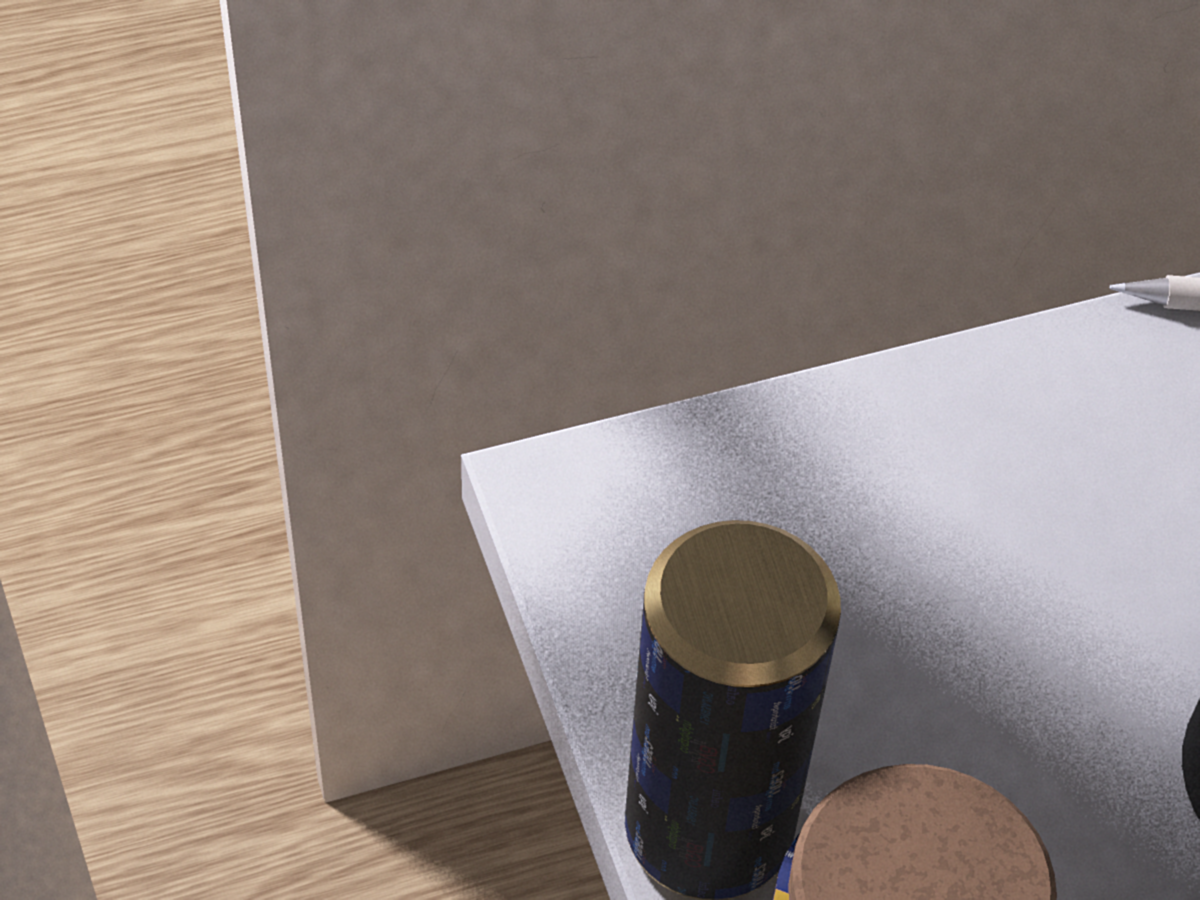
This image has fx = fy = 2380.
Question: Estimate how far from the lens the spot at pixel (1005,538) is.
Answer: 81.4 cm

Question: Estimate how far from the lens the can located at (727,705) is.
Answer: 63.2 cm

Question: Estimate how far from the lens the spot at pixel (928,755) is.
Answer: 76.2 cm

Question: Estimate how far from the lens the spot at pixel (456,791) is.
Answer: 172.1 cm

